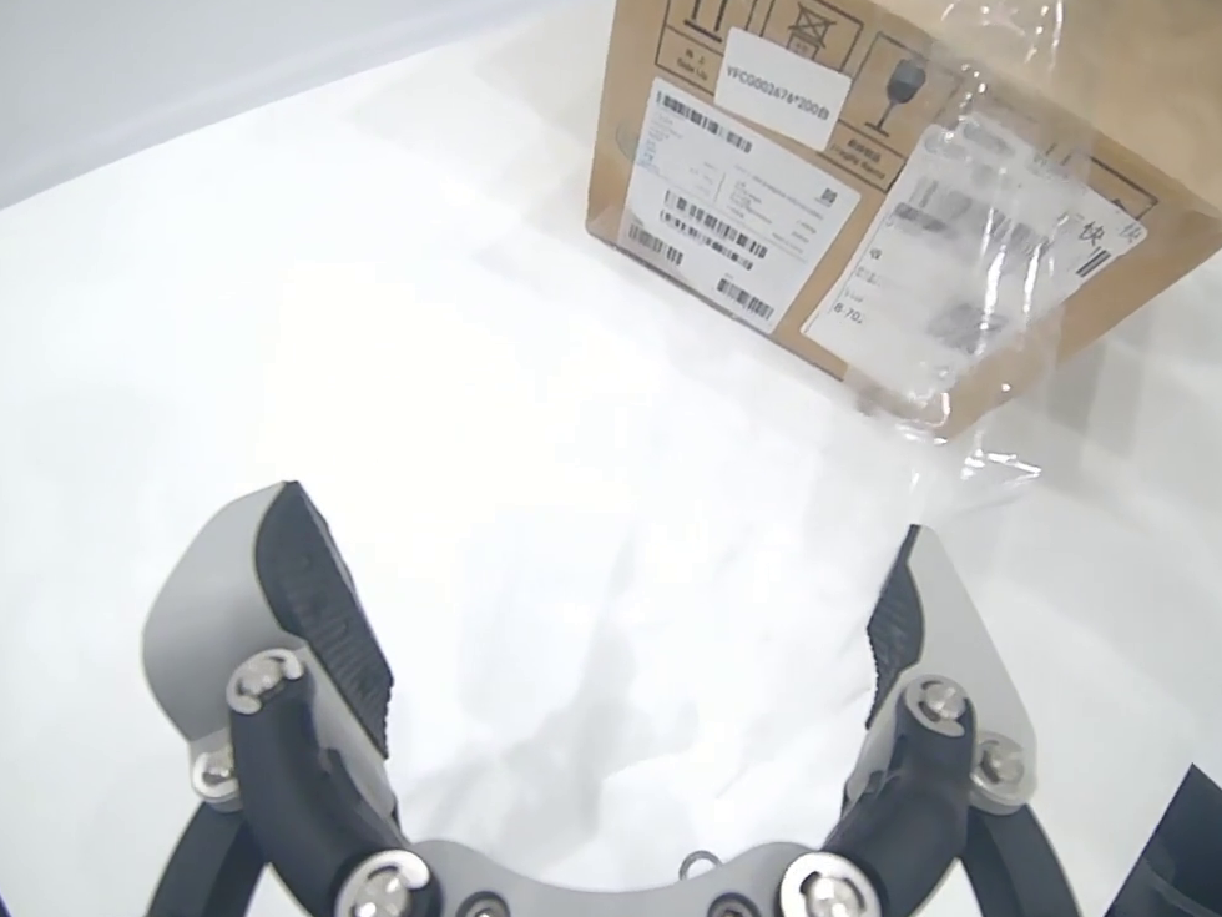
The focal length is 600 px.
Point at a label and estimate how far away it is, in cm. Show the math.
Location: (725, 212)
Endpoints: (636, 156), (815, 265)
Size in the image = √((815 - 636)² + (265 - 156)²) = 210 px
True size ≈ 9.9 cm
Distance from the camera = focal length · true size / size in the image = 600 · 9.9 / 210 = 28.3 cm
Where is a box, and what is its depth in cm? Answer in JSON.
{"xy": [874, 65], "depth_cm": 20.0}
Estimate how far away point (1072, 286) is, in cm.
22.0
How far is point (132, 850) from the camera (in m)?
0.20
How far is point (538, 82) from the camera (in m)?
0.38
